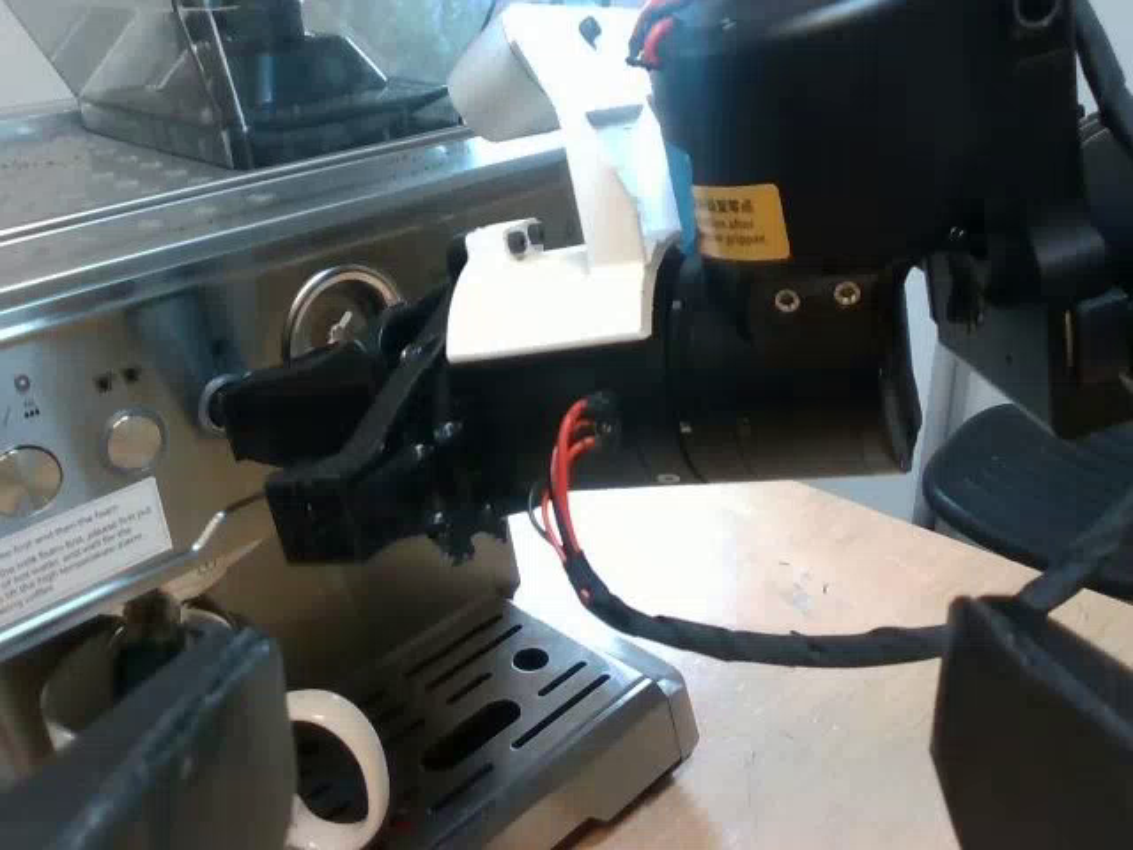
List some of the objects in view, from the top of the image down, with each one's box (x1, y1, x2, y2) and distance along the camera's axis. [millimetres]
1. silver espresso machine: [0, 0, 698, 848]; 321 mm
2. black chair: [922, 406, 1133, 600]; 1135 mm
3. white cup: [41, 609, 389, 850]; 393 mm

